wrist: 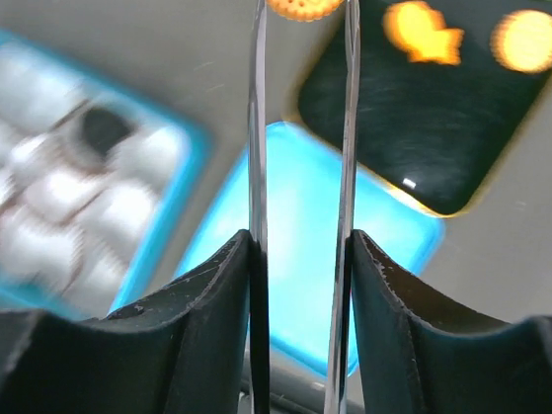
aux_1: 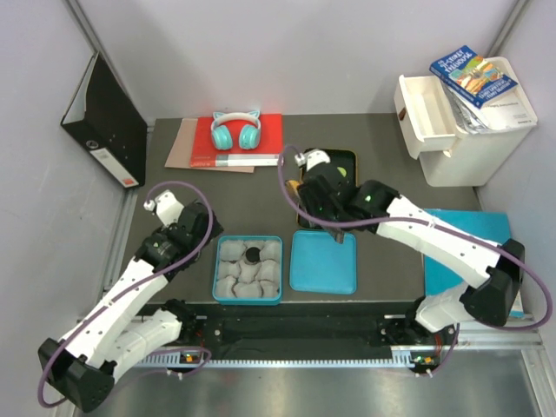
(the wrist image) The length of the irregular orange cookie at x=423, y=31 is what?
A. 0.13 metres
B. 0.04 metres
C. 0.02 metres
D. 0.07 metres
D. 0.07 metres
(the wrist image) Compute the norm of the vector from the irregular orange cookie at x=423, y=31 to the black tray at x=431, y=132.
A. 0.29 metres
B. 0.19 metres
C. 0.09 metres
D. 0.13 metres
C. 0.09 metres
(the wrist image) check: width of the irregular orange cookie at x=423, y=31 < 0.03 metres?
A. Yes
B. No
B. No
